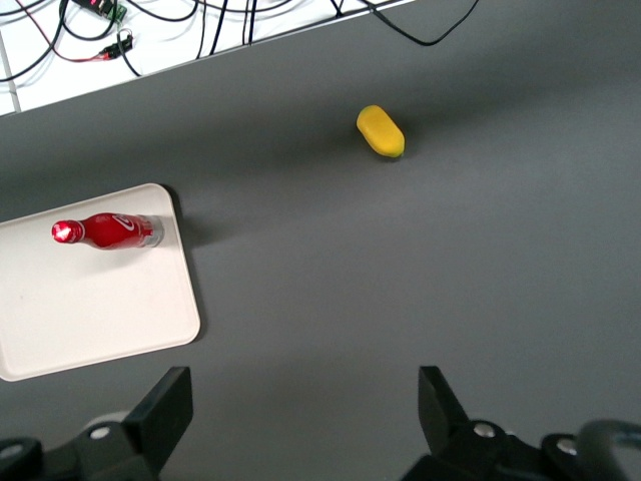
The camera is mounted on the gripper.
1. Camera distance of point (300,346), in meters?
approx. 0.612 m
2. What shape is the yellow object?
Oblong with rounded ends
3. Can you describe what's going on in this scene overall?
A gray surface is seen from above, with a red bottle lying on a pale tray at the left and a yellow, rounded object by itself toward the upper right. Black gripper parts reach in from the bottom edge. Dark cables and a bit of electronics are spread over a white area at the top.
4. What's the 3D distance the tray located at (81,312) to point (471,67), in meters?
approx. 0.743 m
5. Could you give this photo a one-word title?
Tabletop
